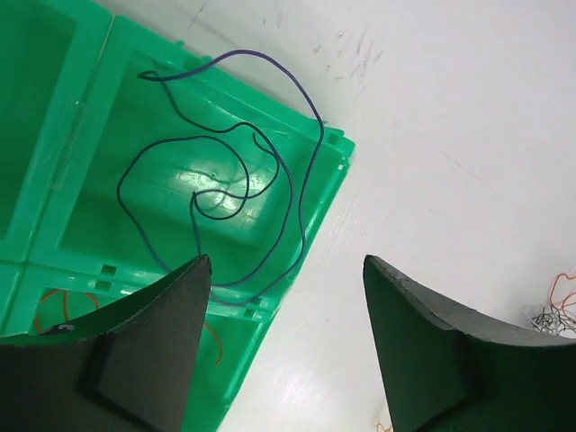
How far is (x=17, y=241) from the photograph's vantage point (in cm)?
15.9

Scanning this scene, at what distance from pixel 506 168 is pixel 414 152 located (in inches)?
5.89

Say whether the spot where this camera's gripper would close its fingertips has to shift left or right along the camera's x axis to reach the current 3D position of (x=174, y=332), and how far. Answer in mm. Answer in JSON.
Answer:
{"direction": "left", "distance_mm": 33}

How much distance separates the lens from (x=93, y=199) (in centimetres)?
23.5

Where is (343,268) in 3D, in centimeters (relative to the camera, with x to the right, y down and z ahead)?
(5.3, 4.7, 35.6)

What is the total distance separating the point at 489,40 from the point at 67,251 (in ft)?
1.274

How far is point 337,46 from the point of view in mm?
272

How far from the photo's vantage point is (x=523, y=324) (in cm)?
56.4

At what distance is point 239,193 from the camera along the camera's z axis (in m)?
0.279

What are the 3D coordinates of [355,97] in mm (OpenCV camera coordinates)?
(54, -103, 294)

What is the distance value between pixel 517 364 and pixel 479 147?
0.385m

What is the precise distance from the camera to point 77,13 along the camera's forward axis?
0.140 m

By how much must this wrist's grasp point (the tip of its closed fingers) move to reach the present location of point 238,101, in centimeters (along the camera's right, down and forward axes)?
(-2.5, -7.9, 3.2)

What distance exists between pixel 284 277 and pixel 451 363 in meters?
0.208

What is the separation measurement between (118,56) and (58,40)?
0.085 metres

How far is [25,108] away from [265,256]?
18.9 centimetres

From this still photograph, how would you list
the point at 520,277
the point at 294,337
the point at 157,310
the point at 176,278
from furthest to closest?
the point at 520,277
the point at 294,337
the point at 176,278
the point at 157,310

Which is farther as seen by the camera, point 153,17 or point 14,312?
point 153,17

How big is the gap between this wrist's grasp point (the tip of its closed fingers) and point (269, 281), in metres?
0.141

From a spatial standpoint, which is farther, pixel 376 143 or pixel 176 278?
pixel 376 143

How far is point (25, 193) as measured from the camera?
0.154m

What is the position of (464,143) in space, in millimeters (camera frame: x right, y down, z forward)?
(182, -82, 367)

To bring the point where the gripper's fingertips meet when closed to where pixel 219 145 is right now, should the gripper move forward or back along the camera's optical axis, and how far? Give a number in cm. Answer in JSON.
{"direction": "forward", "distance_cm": 11.0}

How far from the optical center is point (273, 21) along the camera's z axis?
24.6 cm

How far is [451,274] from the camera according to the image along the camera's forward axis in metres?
0.436

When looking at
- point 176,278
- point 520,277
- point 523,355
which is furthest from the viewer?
point 520,277
